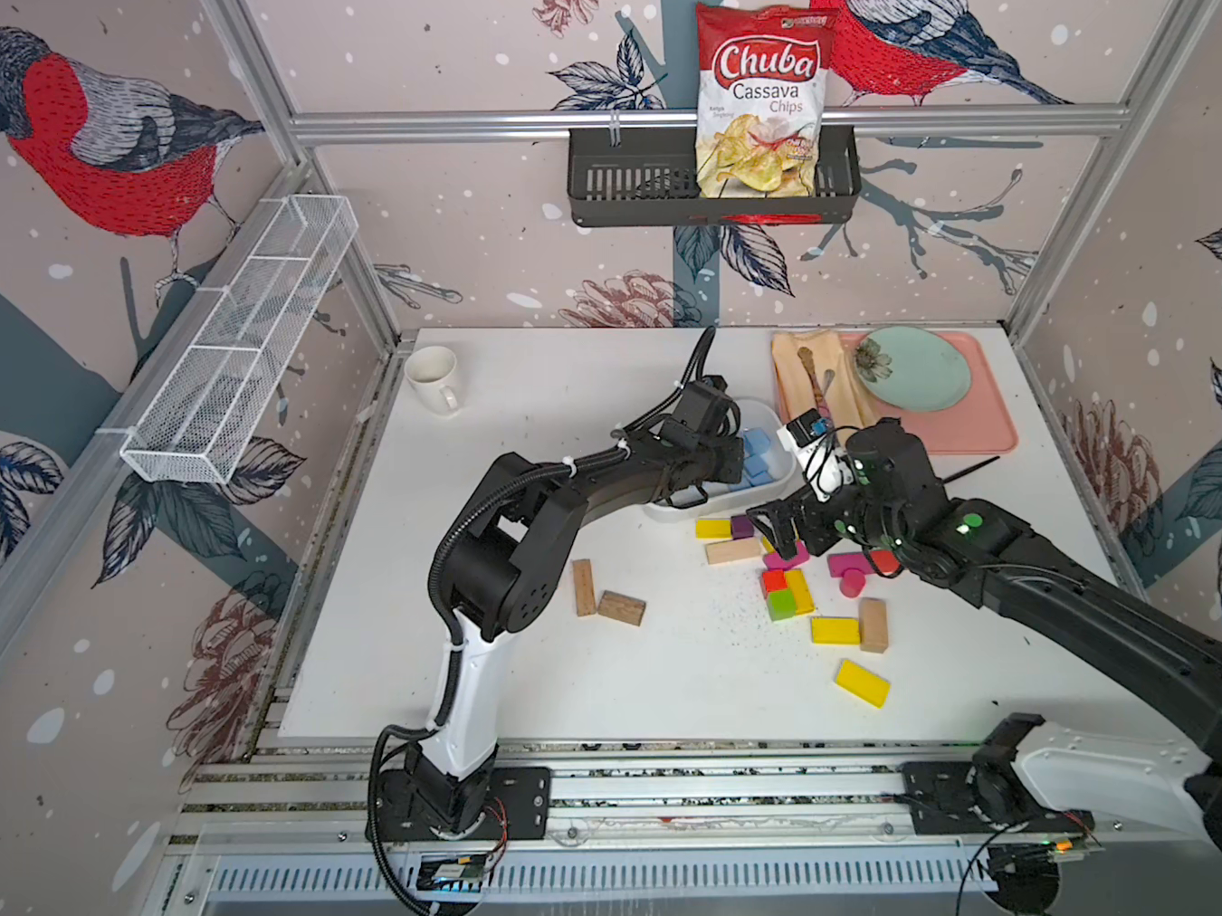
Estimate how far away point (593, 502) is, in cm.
60.5
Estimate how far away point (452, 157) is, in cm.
101.4
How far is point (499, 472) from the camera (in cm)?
57.0
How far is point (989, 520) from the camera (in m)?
0.571
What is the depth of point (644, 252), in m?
1.140
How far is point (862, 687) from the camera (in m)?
0.823
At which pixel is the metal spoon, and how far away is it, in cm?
(806, 355), 117.9 cm
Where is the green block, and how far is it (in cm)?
(782, 602), 88.6 cm
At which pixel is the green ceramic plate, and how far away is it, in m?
(928, 375), 1.145 m
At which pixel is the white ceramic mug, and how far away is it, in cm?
(430, 369), 107.5 cm
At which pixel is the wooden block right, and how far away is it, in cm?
(873, 612), 86.8 cm
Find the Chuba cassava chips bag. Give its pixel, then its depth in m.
(759, 114), 0.865 m
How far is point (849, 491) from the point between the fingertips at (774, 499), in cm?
12.5
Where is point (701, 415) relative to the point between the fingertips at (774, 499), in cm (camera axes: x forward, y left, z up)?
-1.1, 8.9, 10.1
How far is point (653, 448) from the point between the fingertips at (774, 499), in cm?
17.0
